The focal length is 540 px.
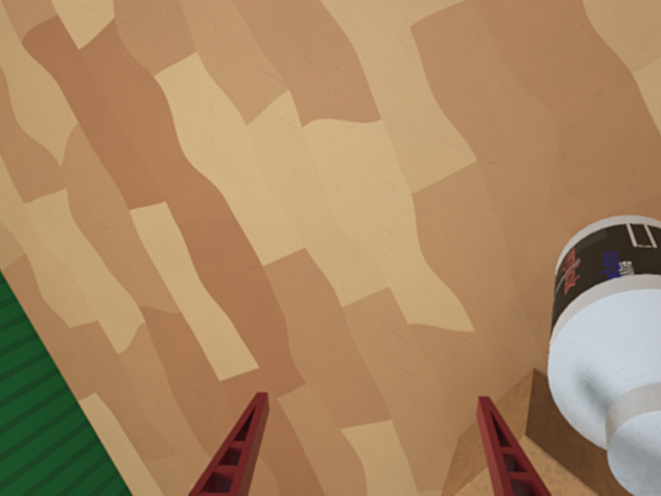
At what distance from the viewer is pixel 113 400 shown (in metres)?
0.43

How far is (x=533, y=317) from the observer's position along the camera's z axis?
277mm

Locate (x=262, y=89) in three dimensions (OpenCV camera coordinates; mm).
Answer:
(-37, -87, 300)

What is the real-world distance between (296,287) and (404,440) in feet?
0.38

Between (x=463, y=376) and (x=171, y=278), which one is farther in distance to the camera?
(x=171, y=278)

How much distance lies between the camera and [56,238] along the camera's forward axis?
401 millimetres

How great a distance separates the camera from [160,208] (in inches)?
13.95

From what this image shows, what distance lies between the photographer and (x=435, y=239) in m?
0.29

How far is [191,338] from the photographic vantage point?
0.38m

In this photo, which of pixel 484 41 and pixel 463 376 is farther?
pixel 463 376

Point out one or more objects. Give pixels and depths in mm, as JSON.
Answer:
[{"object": "bottle", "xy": [652, 358], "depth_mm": 151}, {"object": "box", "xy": [541, 443], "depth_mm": 234}]

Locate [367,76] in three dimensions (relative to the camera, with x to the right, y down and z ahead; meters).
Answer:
(0.019, -0.087, 0.274)

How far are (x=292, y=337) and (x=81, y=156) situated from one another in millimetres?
184

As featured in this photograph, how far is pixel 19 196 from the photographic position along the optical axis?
40.3cm

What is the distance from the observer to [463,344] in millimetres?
298

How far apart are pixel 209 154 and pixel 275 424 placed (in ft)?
0.61

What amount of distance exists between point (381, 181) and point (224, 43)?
0.378ft
